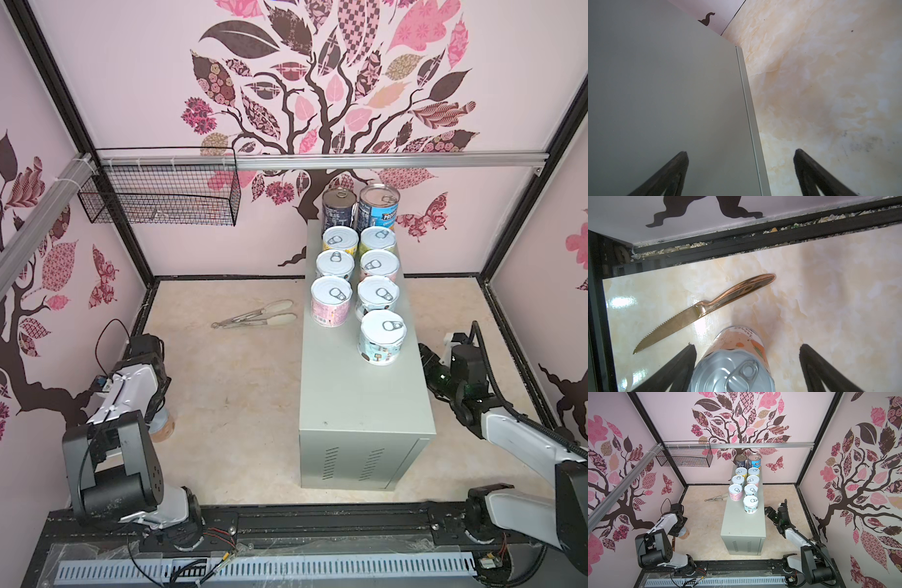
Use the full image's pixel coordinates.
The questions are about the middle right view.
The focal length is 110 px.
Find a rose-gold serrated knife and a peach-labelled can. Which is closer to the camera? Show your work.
Rose-gold serrated knife: at (703, 309), depth ≈ 14.8 cm
Peach-labelled can: at (737, 362), depth ≈ 9.2 cm
Compare the depths: 9.2 < 14.8
Closer to the camera: peach-labelled can
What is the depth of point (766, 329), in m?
0.152
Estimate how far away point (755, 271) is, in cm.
15.3
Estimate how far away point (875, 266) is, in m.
0.151
